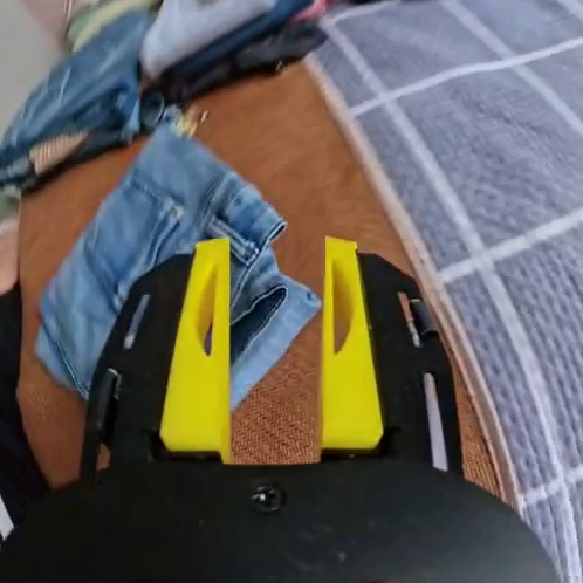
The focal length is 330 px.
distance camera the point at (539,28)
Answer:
29.6 cm
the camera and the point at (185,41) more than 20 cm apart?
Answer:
yes
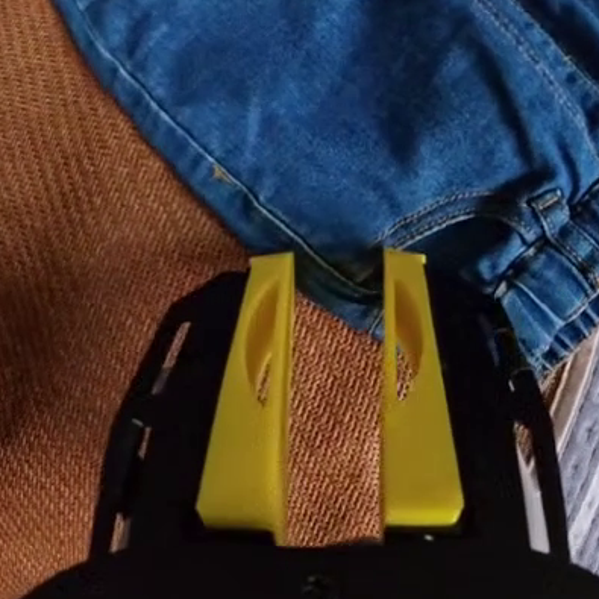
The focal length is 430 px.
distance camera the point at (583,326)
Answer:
18.5 cm
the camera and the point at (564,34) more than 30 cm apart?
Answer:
no
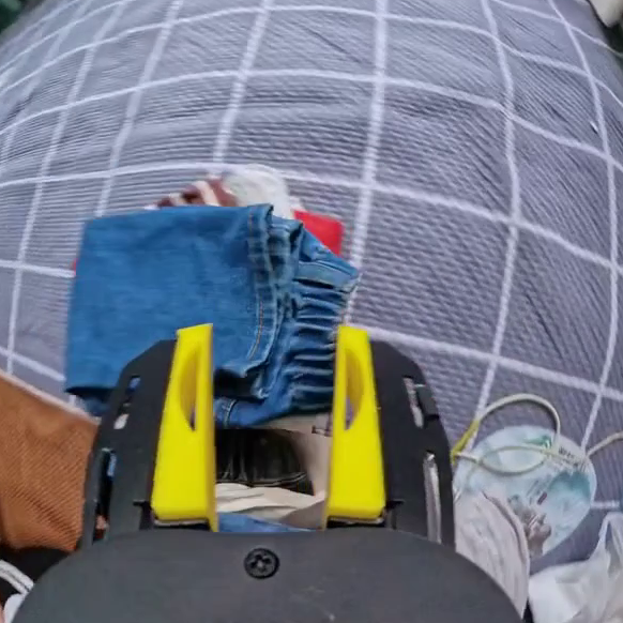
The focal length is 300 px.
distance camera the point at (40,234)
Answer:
26.6 cm
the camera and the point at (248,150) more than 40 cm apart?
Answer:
no
